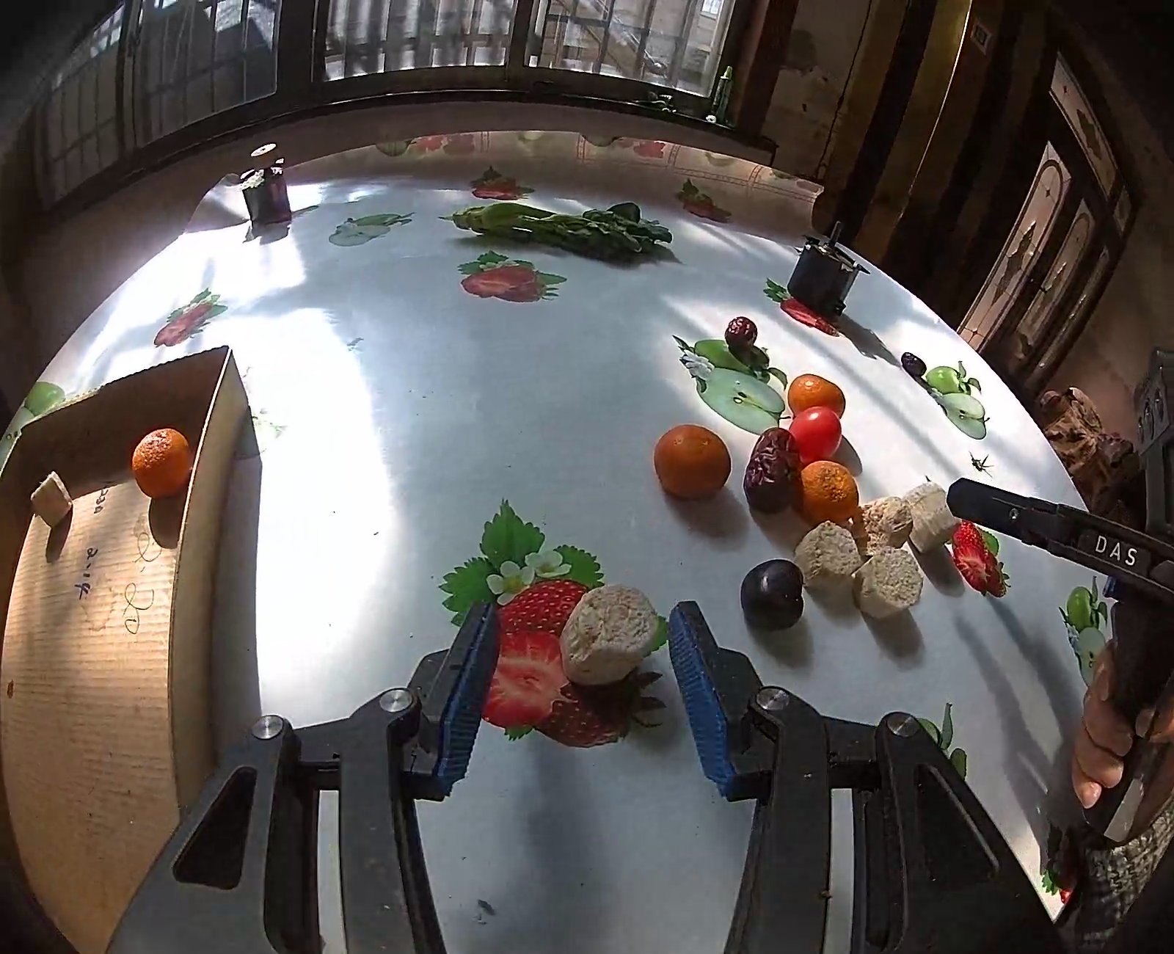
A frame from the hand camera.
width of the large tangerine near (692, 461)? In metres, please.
about 0.033 metres
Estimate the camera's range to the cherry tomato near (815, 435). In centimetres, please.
about 20.1 centimetres
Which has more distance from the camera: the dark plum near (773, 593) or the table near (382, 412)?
the table
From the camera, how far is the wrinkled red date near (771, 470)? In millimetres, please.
about 179 millimetres
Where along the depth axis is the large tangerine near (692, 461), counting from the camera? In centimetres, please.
about 17.6 centimetres
